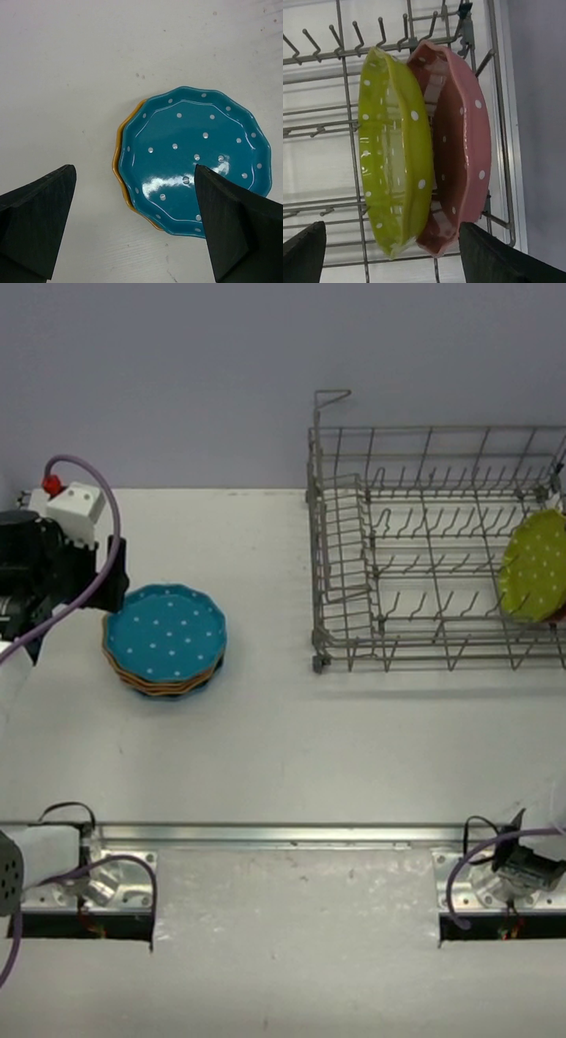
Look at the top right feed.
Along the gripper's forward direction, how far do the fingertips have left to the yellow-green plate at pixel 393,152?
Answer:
141 millimetres.
